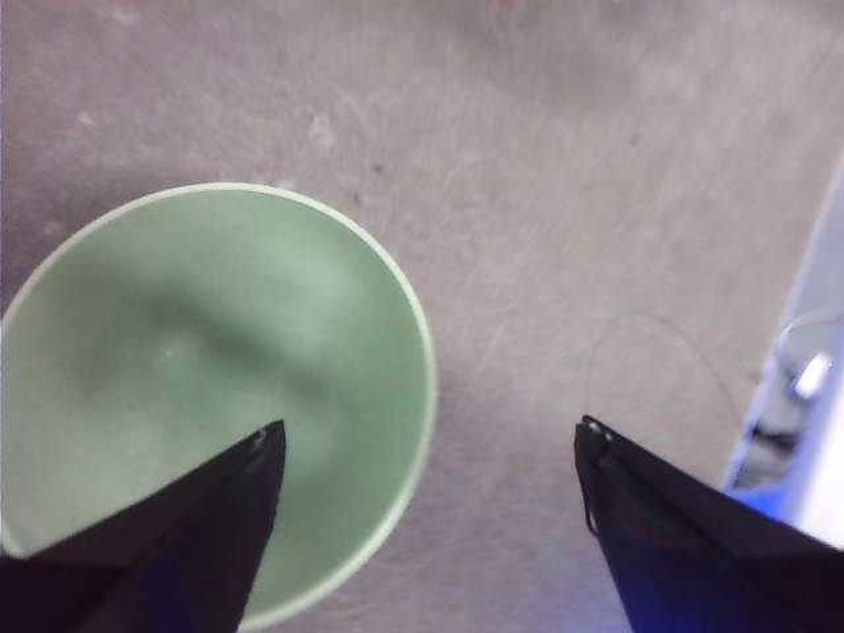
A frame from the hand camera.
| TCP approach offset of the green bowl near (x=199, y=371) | 5.9 inches |
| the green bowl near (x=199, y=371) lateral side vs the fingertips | Left |
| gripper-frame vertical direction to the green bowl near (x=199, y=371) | Down |
